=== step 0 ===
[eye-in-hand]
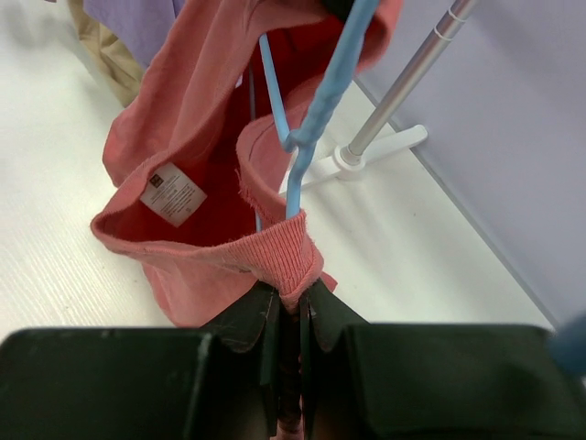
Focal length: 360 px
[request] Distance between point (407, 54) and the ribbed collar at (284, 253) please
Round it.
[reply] 62 cm
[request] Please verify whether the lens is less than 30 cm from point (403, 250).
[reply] no
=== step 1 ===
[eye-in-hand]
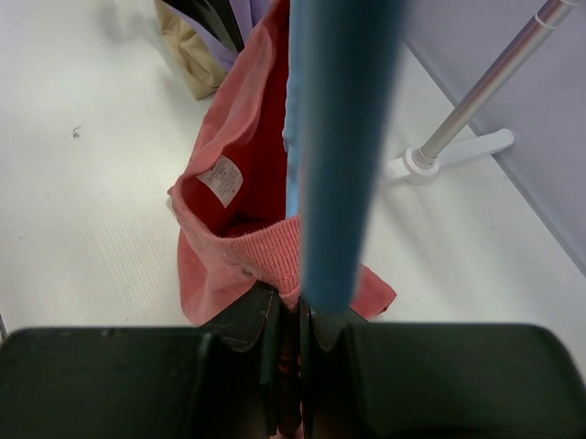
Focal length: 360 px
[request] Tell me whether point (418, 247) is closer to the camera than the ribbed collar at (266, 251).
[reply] no
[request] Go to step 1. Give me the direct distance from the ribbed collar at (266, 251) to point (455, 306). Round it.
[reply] 45 cm
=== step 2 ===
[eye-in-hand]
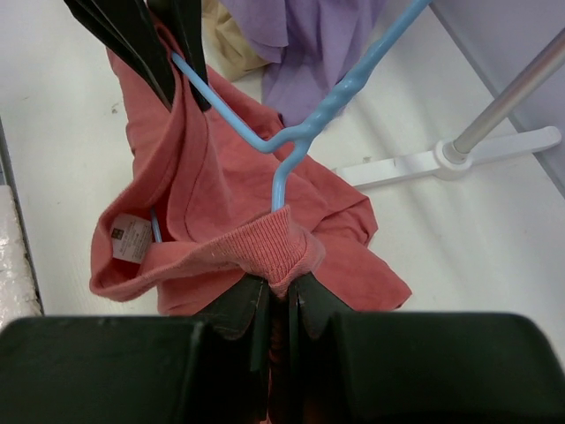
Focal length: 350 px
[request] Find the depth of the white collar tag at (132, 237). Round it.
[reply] 19 cm
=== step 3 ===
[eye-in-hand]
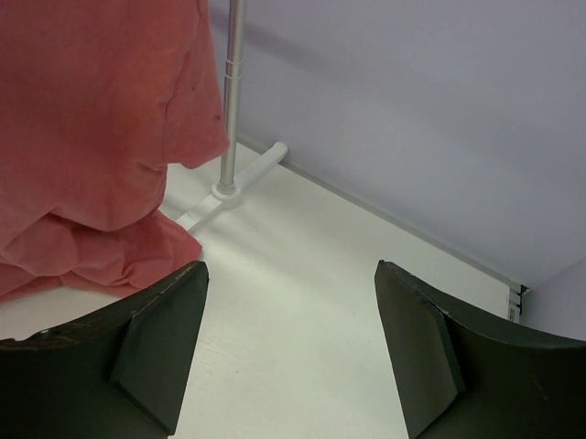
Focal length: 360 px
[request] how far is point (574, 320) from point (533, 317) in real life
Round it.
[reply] 10 cm
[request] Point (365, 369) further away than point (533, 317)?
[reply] no
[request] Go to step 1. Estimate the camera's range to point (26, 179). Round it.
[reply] 43 cm
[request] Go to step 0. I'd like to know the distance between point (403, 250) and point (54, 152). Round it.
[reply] 51 cm
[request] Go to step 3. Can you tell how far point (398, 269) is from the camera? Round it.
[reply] 13 cm
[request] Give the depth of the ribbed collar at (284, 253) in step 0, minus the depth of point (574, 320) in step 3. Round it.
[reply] -47 cm
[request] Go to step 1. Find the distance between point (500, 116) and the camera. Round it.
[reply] 59 cm
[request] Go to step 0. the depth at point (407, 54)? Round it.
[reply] 62 cm
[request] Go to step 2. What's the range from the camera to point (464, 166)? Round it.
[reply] 48 cm
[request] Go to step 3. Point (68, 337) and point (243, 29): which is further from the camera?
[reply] point (243, 29)
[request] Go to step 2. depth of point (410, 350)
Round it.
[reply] 3 cm
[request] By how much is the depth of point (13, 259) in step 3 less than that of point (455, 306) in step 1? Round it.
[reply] 6 cm
